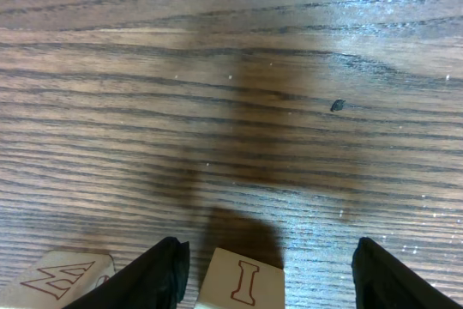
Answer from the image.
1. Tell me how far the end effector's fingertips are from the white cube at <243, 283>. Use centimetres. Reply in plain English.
The gap between the jaw tips and the white cube at <243, 283> is about 1.7 cm.
